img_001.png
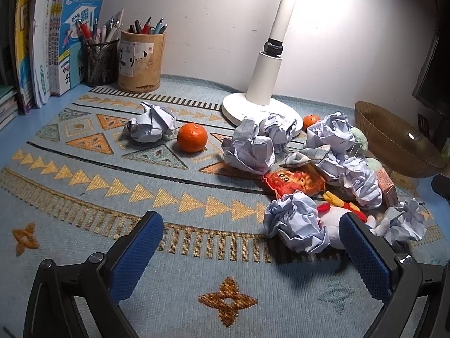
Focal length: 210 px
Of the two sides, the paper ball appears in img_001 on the right.
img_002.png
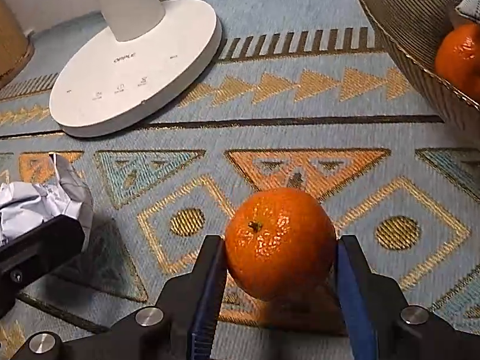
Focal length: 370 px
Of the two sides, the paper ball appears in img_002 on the left.
